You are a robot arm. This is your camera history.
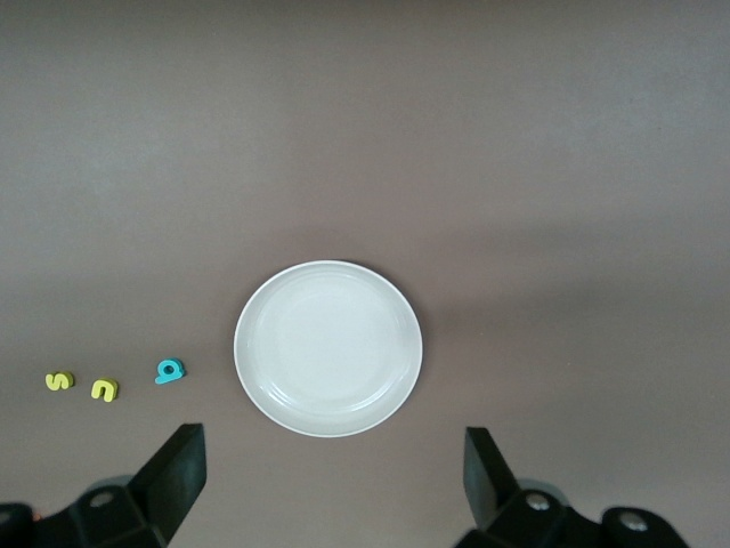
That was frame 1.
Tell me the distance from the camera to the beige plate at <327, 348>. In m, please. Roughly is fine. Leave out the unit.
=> 0.49
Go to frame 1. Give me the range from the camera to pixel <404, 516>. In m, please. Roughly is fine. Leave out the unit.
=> 0.54
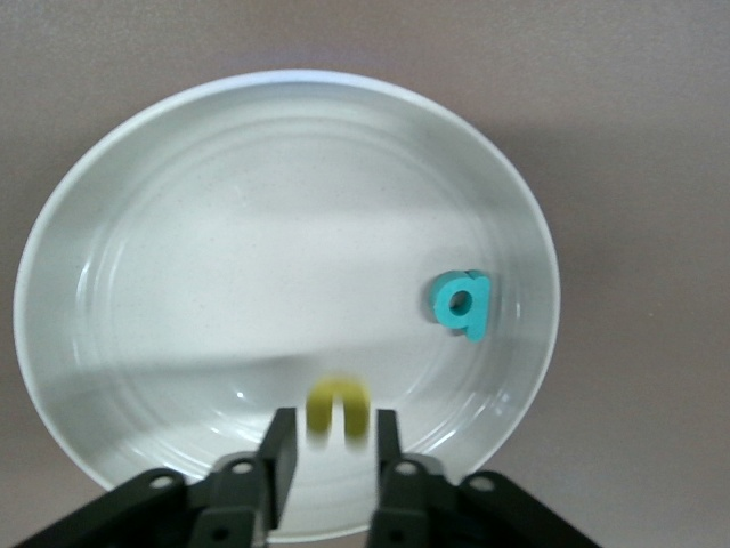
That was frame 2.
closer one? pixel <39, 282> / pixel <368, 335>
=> pixel <39, 282>
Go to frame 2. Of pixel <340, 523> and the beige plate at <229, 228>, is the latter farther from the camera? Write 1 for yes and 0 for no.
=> 0
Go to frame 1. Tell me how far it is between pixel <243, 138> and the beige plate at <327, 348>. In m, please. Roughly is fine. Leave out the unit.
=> 0.24
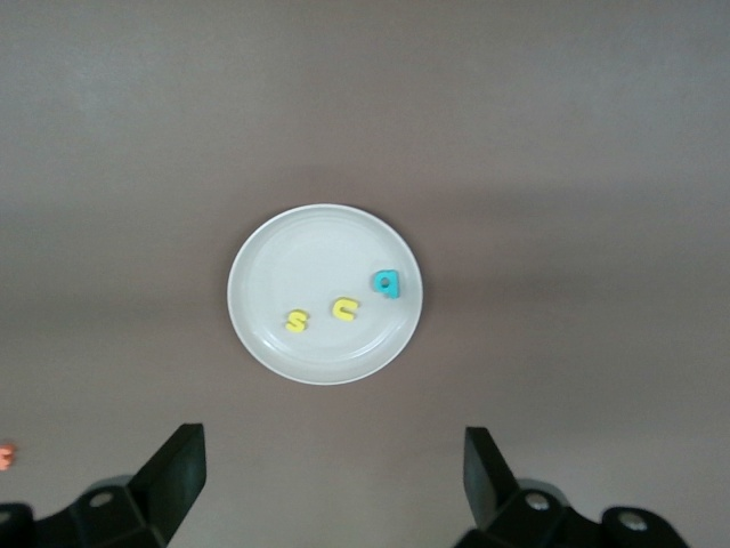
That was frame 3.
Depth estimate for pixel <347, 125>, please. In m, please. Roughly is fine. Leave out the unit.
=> 0.43
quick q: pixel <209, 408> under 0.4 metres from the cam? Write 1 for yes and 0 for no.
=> 0
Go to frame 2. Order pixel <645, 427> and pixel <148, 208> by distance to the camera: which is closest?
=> pixel <148, 208>
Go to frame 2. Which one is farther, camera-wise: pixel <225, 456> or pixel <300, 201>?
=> pixel <225, 456>
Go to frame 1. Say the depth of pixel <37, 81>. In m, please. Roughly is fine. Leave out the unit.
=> 0.43
